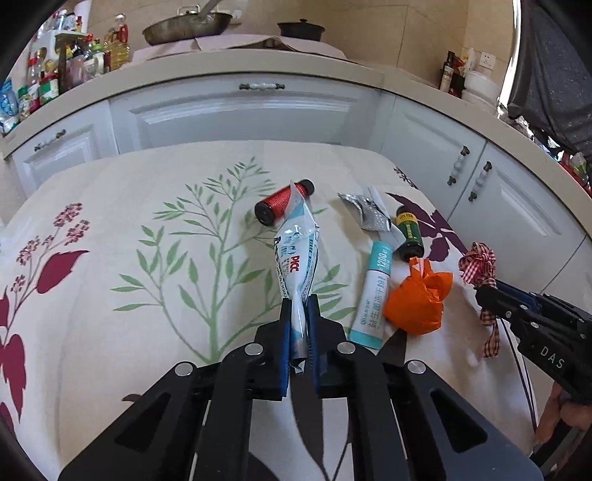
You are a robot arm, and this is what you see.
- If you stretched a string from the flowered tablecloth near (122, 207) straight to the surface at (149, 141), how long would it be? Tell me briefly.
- Somewhere around 37.6 centimetres.
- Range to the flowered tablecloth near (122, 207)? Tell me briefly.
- Its depth is about 19.8 centimetres.
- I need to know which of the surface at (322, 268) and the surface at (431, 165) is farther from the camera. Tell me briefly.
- The surface at (431, 165).
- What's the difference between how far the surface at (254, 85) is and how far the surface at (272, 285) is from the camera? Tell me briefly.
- The gap is 28.4 centimetres.
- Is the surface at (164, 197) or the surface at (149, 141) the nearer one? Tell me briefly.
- Pretty sure it's the surface at (164, 197).
